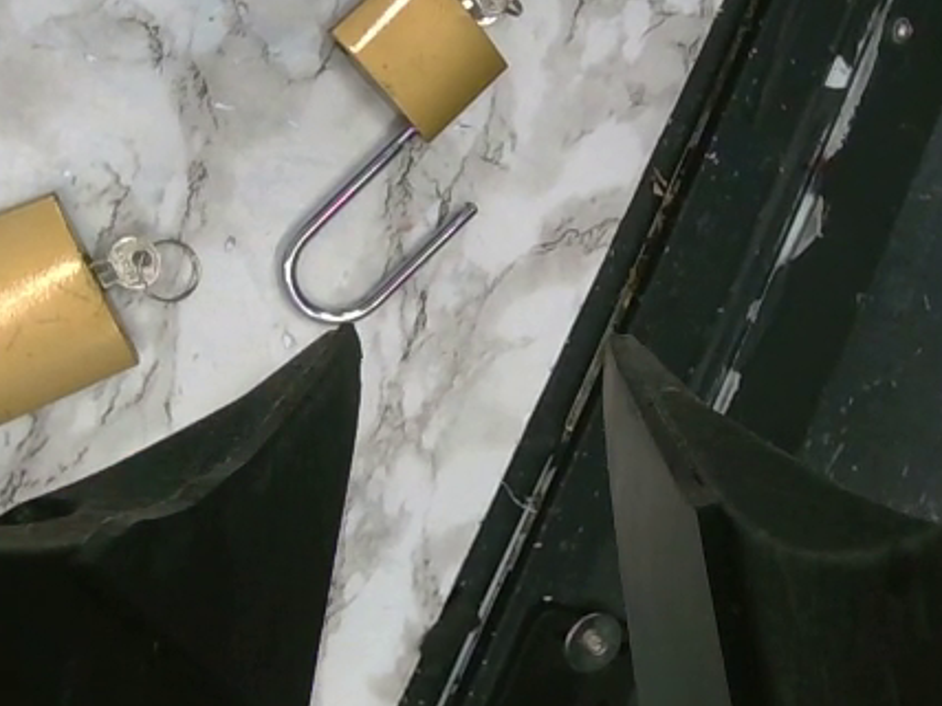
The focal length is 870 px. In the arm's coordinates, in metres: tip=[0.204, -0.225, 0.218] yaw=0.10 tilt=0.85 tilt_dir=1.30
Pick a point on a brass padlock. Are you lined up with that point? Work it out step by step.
Brass padlock: pixel (7, 287)
Where the gripper would land if it went straight down: (304, 251)
Gap right in the picture ≈ -0.099 m
Gap up in the picture ≈ -0.006 m
Picture right, in the arm's axes = (cos(yaw), sin(yaw)) = (cos(0.10), sin(0.10)) = (0.995, 0.100)
Picture up, in the arm's axes = (-sin(yaw), cos(yaw)) = (-0.100, 0.995)
Move = gap right · picture right + gap up · picture up = -0.099 · (0.995, 0.100) + (-0.006) · (-0.100, 0.995) = (-0.098, -0.016) m
New position = tip + move = (0.204, -0.225) + (-0.098, -0.016) = (0.106, -0.241) m
Length of the move = √((-0.098)² + (-0.016)²) = 0.099 m
Lined up (within 0.02 m)? 0.099 ≥ 0.02, so no
